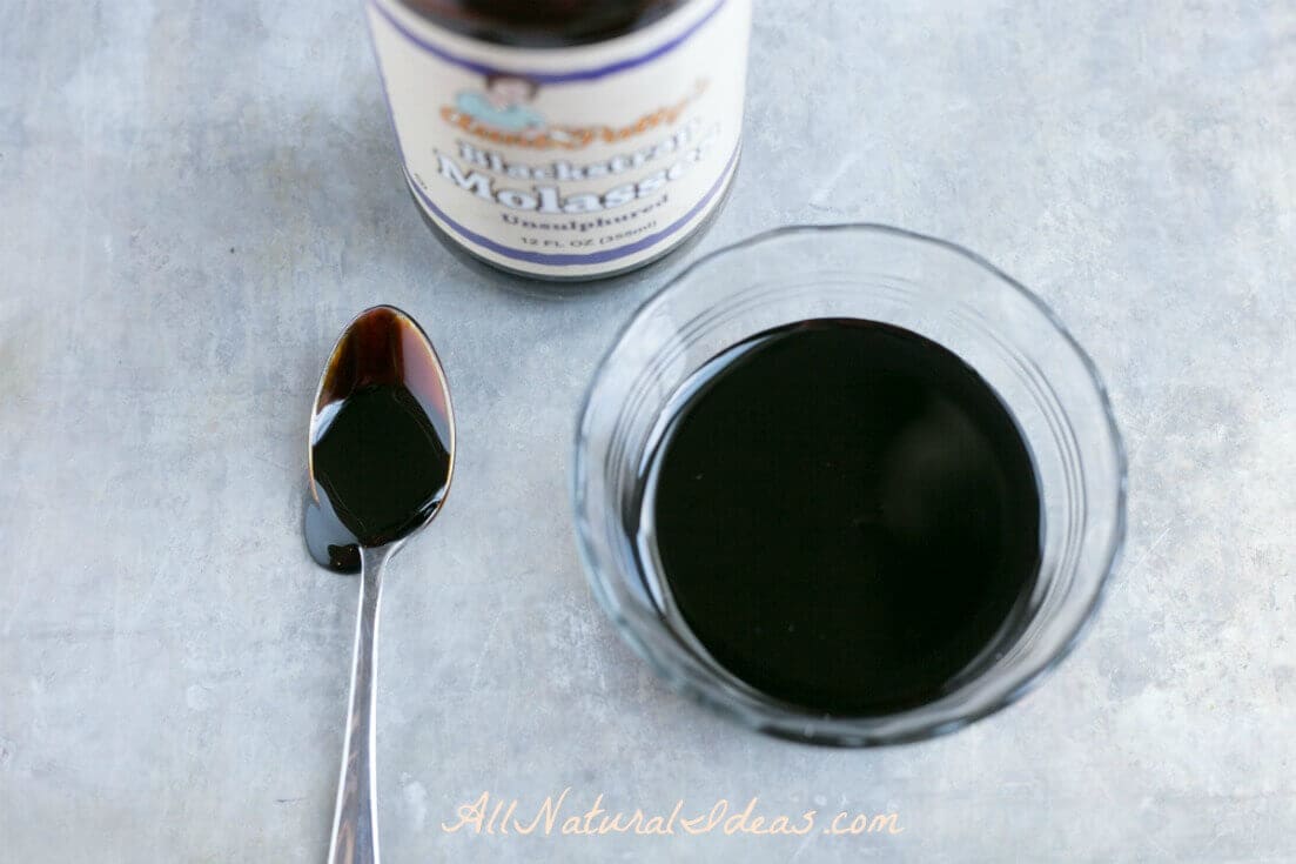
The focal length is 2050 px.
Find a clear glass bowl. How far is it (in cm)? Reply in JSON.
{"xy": [891, 299], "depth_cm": 38.6}
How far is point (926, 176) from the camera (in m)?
0.400
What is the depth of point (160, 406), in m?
0.391
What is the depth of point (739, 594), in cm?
36.2
